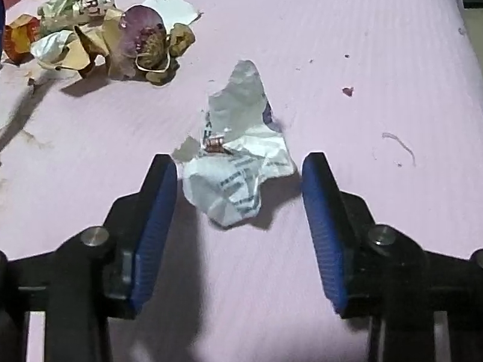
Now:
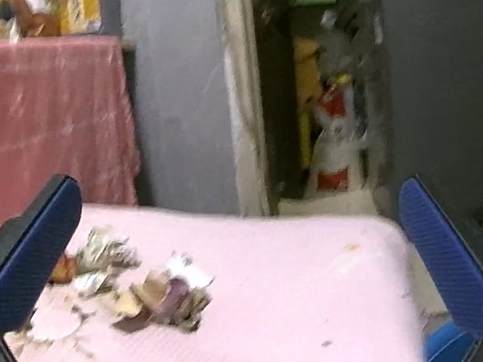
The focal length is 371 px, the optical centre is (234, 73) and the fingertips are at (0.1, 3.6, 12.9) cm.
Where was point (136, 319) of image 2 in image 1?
[91, 76]
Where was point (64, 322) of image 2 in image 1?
[16, 101]
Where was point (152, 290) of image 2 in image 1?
[110, 31]
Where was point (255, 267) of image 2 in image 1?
out of view
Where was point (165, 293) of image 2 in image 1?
[121, 29]
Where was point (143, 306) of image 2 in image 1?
[101, 56]
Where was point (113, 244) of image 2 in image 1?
out of view
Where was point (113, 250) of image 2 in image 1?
[83, 3]
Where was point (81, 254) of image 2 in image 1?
[42, 14]
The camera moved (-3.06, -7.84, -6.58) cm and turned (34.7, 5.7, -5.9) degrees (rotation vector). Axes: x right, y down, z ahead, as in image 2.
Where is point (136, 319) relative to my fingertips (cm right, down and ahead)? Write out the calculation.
Same point in image 1: (91, 76)
Lens distortion: too large to triangulate
Depth ≈ 22.4 cm
Right of the camera ≈ -7.3 cm
Down from the camera ≈ 18.3 cm
From the fingertips = (right, down, depth) - fingertips = (-7.3, 18.3, 22.4) - (0.1, 3.6, 12.9) = (-7.4, 14.7, 9.5) cm
Between the fingers? no
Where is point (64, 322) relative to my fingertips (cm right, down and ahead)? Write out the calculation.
Same point in image 1: (16, 101)
Lens distortion: too large to triangulate
Depth ≈ 21.1 cm
Right of the camera ≈ -12.9 cm
Down from the camera ≈ 18.9 cm
From the fingertips = (right, down, depth) - fingertips = (-12.9, 18.9, 21.1) - (0.1, 3.6, 12.9) = (-13.0, 15.3, 8.2) cm
Between the fingers? no
